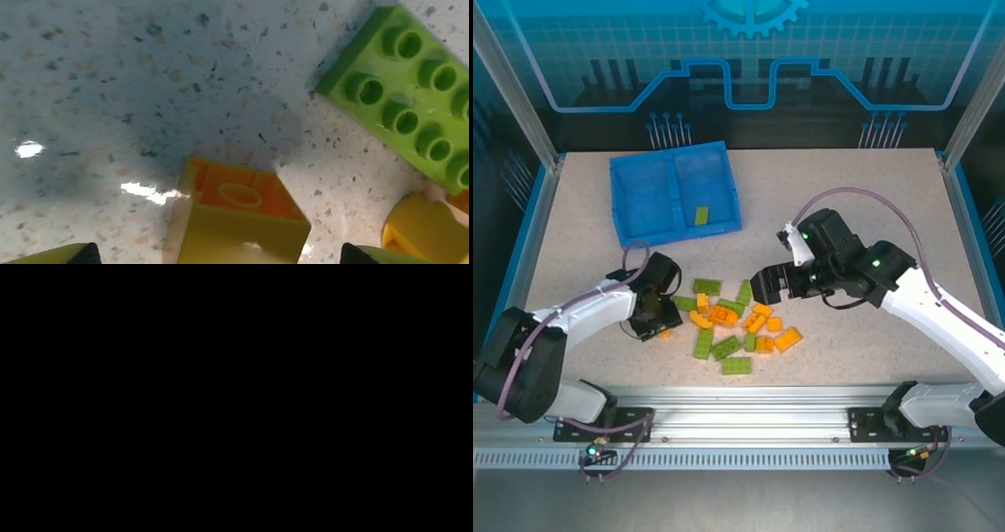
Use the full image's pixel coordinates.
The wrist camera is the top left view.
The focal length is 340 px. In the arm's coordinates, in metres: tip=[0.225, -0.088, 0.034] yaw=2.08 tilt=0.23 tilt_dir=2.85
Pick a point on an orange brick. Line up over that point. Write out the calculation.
Orange brick: at (233, 255)
Spot straight below the gripper: (220, 261)
Error right in the image ≈ 0.002 m
Error up in the image ≈ 0.006 m
Image right, in the arm's axes = (cos(yaw), sin(yaw)) = (cos(2.08), sin(2.08)) = (-0.487, 0.873)
Image up, in the arm's axes = (-sin(yaw), cos(yaw)) = (-0.873, -0.487)
Move = error right · image right + error up · image up = 0.002 · (-0.487, 0.873) + 0.006 · (-0.873, -0.487) = (-0.006, -0.001) m
New position = tip + move = (0.225, -0.088) + (-0.006, -0.001) = (0.219, -0.089) m
Distance to move = √((-0.006)² + (-0.001)²) = 0.006 m
Lined up to begin with (within 0.02 m)? 0.006 < 0.02, so yes
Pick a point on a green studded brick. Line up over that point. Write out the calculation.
Green studded brick: at (412, 106)
Spot straight below the gripper: (220, 261)
Error right in the image ≈ 0.062 m
Error up in the image ≈ 0.037 m
Image right, in the arm's axes = (cos(yaw), sin(yaw)) = (cos(2.08), sin(2.08)) = (-0.487, 0.873)
Image up, in the arm's axes = (-sin(yaw), cos(yaw)) = (-0.873, -0.487)
Move = error right · image right + error up · image up = 0.062 · (-0.487, 0.873) + 0.037 · (-0.873, -0.487) = (-0.062, 0.036) m
New position = tip + move = (0.225, -0.088) + (-0.062, 0.036) = (0.163, -0.052) m
Distance to move = √((-0.062)² + 0.036²) = 0.072 m
Lined up to begin with (within 0.02 m)? 0.072 ≥ 0.02, so no
